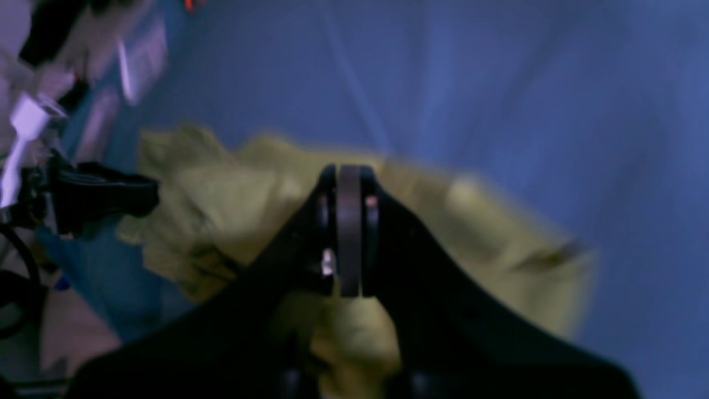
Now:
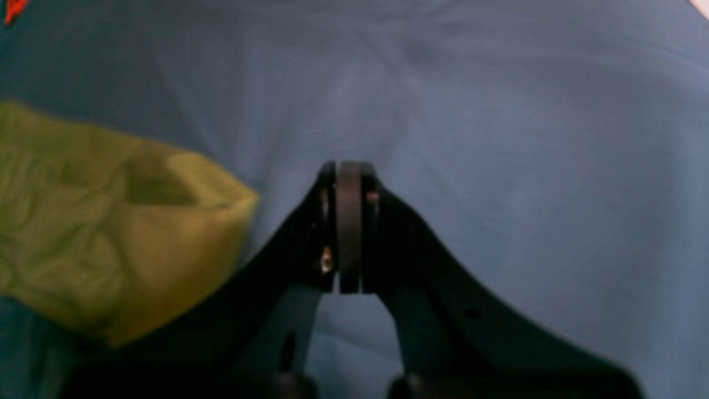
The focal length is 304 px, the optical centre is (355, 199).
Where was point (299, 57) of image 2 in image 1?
[497, 25]
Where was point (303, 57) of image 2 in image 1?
[503, 24]
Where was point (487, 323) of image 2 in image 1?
on the gripper
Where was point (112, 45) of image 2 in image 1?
[289, 28]
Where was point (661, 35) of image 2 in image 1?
out of view
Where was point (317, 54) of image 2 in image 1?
[523, 19]
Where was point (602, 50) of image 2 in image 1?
out of view
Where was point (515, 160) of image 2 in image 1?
out of view
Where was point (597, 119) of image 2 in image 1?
out of view
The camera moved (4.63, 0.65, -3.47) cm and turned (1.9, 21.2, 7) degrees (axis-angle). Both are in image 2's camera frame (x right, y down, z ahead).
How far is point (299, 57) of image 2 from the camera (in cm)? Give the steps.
Match in image 1: (497, 25)
Lens distortion: small
Corrected for the turn = (497, 25) rotated by (-1.9, -21.2, -7) degrees = (355, 44)
Disparity in x = 355 - 299 = 56 px
Pixels from centre = 355 - 355 = 0 px
Depth = (focal length * move right - pixels from centre * move ahead) / disparity = (304 * 4.63 - 0 * (-3.47)) / 56 = (1407.52 - 0) / 56 = 1407.52 / 56 = 25.1 cm
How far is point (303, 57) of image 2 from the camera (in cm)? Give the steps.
Match in image 1: (503, 24)
Lens distortion: small
Corrected for the turn = (503, 24) rotated by (-1.9, -21.2, -7) degrees = (360, 43)
Disparity in x = 360 - 303 = 57 px
Pixels from centre = 360 - 355 = 5 px
Depth = (focal length * move right - pixels from centre * move ahead) / disparity = (304 * 4.63 - 5 * (-3.47)) / 57 = (1407.52 - (-17.35)) / 57 = 1424.87 / 57 = 25.0 cm
